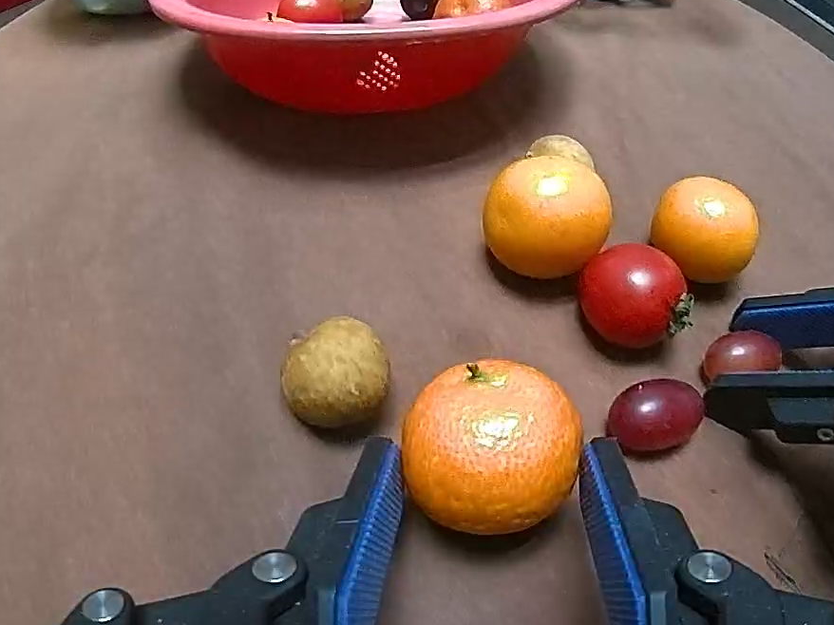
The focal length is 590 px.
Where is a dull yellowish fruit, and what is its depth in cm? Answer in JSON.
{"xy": [336, 372], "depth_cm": 13.5}
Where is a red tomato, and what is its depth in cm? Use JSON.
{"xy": [632, 292], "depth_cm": 16.0}
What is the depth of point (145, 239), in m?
0.178
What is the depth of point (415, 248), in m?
0.190
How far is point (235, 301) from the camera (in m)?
0.167
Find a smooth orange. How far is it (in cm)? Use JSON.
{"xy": [489, 433], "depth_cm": 11.8}
